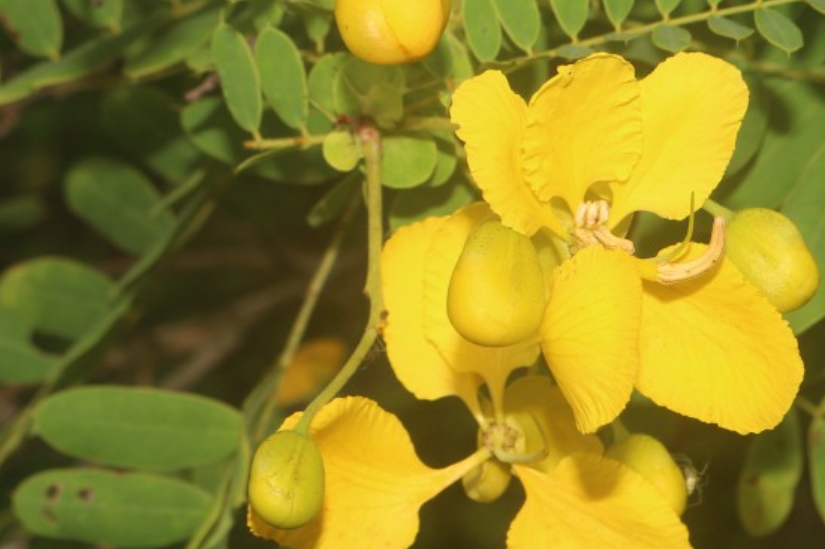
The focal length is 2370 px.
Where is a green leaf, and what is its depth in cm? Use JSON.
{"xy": [138, 427], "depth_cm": 28.9}
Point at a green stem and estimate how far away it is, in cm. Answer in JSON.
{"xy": [370, 281], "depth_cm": 24.1}
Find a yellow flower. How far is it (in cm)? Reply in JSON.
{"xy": [556, 522], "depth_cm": 24.6}
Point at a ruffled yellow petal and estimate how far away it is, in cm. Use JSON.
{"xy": [364, 486], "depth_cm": 24.8}
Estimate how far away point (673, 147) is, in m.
0.244
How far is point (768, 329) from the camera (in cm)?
23.4
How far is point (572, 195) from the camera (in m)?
0.244
